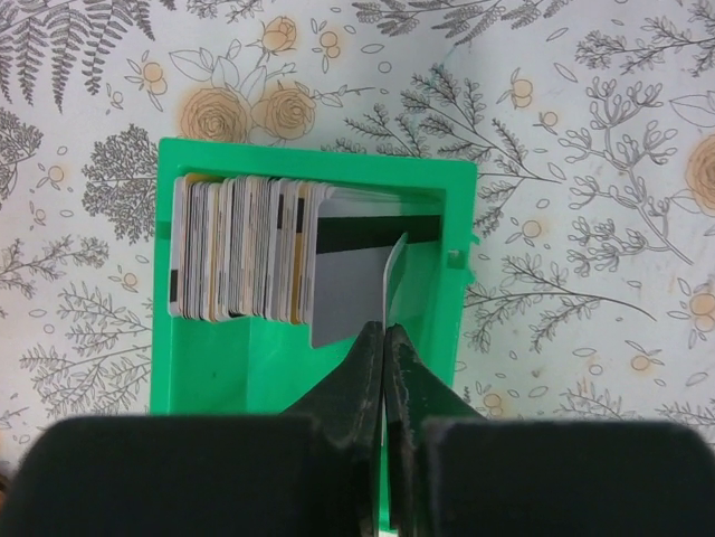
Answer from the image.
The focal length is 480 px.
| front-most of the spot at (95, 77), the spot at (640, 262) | The spot at (640, 262). |
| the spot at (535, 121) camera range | 23.4cm. |
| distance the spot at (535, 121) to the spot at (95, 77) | 23.5cm. |
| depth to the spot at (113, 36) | 26.6cm. |
